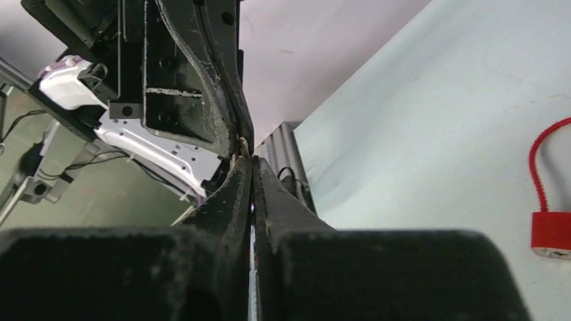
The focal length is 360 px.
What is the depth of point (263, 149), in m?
0.835
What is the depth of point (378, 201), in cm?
45.9
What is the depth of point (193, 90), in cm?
17.5
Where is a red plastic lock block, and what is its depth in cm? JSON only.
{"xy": [559, 228], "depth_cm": 26.8}
